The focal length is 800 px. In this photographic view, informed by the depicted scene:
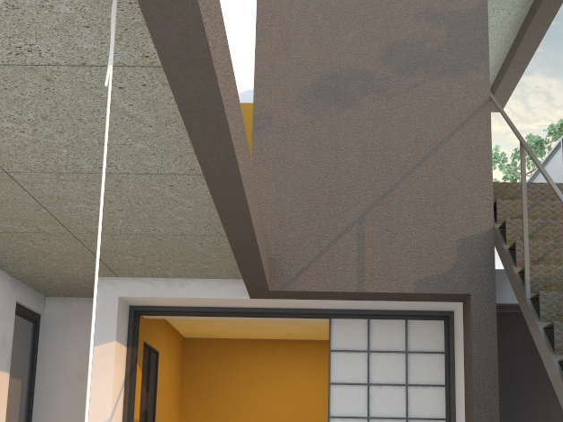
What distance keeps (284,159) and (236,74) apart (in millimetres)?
4306

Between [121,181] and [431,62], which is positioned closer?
[121,181]

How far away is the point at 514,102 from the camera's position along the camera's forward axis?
1883cm

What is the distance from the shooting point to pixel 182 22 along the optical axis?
2209 millimetres

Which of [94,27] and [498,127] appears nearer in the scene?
[94,27]

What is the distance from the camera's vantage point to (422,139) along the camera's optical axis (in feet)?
19.3

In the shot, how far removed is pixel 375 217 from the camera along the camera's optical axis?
5707 millimetres

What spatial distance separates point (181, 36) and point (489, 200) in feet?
12.7

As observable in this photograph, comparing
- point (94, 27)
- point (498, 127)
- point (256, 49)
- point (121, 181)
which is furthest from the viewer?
point (498, 127)

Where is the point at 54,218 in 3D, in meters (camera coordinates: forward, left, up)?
(4.52, 1.27, -0.04)

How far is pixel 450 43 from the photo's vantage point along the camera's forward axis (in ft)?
20.0

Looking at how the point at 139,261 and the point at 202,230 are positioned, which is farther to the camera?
the point at 139,261

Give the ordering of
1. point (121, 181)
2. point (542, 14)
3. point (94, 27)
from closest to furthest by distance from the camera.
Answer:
point (94, 27) < point (121, 181) < point (542, 14)

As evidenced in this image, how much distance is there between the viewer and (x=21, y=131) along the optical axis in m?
3.34

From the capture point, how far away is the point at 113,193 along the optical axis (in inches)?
161

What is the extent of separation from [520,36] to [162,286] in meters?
4.72

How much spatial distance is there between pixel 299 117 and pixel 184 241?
1.53m

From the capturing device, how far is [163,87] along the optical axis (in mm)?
2918

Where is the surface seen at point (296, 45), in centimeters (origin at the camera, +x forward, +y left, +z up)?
(613, -12, 123)

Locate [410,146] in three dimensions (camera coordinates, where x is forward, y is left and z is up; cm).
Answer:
(586, -94, 47)

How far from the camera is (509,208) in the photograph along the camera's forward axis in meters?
5.71

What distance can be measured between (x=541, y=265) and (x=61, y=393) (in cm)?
399

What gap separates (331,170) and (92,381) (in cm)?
232
